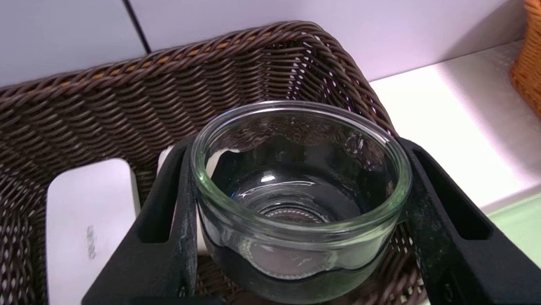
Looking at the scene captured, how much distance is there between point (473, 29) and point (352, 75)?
0.205m

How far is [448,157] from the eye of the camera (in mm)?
300

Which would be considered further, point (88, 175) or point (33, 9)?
point (88, 175)

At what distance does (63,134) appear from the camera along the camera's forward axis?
0.734 ft

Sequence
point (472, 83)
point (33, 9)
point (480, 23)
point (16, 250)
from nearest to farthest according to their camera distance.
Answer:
point (33, 9) < point (16, 250) < point (480, 23) < point (472, 83)

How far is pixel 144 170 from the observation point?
0.903 feet

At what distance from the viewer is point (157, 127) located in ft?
0.822

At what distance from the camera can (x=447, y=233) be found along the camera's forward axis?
0.080 meters

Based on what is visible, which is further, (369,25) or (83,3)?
(369,25)

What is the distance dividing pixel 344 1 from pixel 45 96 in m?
0.211

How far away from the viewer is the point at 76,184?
0.235 metres

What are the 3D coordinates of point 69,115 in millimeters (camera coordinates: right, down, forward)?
(-135, -25, 213)

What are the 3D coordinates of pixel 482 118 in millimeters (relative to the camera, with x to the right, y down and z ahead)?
(221, -36, 321)

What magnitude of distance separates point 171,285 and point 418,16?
0.294 m

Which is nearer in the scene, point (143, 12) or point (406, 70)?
point (143, 12)

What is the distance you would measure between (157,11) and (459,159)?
0.947 ft

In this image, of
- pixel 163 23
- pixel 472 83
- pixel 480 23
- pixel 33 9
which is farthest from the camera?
pixel 472 83

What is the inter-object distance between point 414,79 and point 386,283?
0.846ft

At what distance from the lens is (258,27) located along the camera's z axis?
0.734ft

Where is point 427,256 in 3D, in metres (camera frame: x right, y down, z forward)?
(0.046, 0.030, 0.090)

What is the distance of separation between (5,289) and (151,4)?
0.211 metres

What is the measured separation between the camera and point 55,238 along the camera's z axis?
21.5 centimetres

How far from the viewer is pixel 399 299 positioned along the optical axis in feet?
0.502
